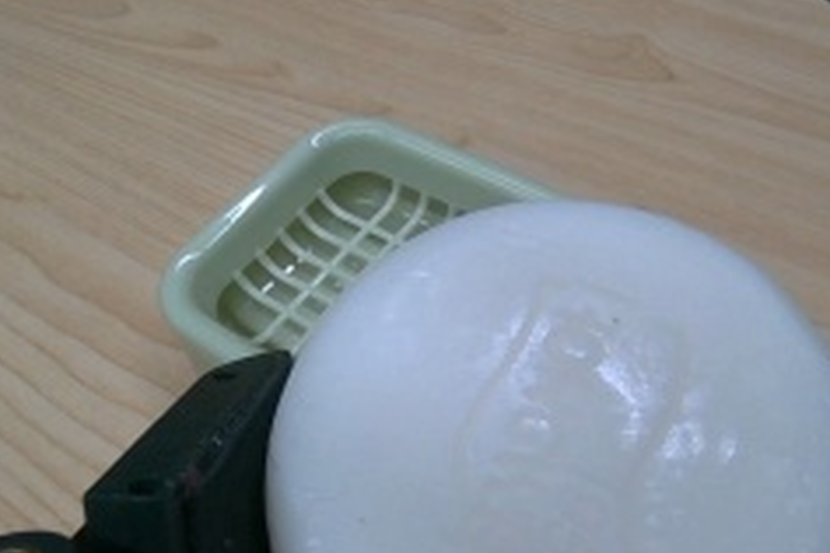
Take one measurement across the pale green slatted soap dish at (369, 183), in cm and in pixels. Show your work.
Physical size ≈ 8.8 cm
Edges: (169, 321), (458, 149)
Apparent size = √((458 - 169)² + (321 - 149)²) = 336 px
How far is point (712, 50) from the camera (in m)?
0.274
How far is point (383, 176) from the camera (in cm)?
22.1
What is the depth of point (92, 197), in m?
0.254
